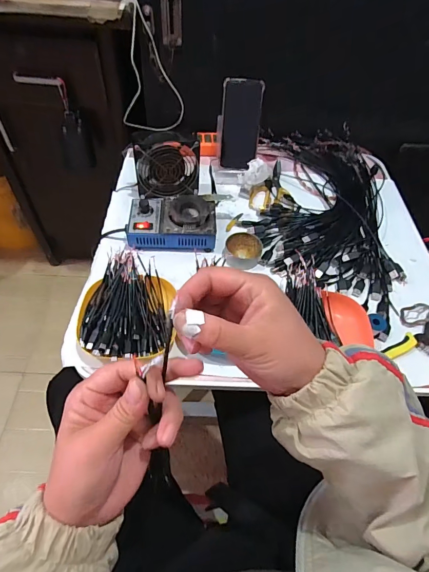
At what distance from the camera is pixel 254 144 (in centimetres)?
73.1

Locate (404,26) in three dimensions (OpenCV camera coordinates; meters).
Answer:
(0.355, -0.483, 0.666)

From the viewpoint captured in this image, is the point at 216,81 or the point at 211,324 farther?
the point at 216,81

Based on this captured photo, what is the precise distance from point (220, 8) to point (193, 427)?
91.3 cm

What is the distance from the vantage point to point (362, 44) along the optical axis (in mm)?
700

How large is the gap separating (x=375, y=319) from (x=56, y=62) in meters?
0.747

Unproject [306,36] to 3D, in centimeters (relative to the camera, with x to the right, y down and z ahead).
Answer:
(18.0, -48.8, 70.0)

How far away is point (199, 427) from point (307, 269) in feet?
1.868

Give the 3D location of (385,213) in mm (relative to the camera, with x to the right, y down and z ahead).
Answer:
(343, -145, 716)

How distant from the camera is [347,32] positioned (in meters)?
0.691

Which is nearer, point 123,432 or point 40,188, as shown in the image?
point 123,432

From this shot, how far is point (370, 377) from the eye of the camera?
253 millimetres

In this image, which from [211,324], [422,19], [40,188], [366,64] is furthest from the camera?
[40,188]

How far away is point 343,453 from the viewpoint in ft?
0.811

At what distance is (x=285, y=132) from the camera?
81.5cm

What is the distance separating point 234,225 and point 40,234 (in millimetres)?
743

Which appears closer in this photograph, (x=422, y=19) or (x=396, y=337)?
(x=396, y=337)

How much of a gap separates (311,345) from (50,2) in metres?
0.699

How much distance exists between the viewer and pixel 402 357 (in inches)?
21.14

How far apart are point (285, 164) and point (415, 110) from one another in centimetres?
29.0

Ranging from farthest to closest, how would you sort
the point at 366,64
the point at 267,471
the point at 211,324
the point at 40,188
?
the point at 40,188, the point at 366,64, the point at 267,471, the point at 211,324

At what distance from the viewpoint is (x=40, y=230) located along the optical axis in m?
1.107

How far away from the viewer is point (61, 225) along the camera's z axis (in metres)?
1.095
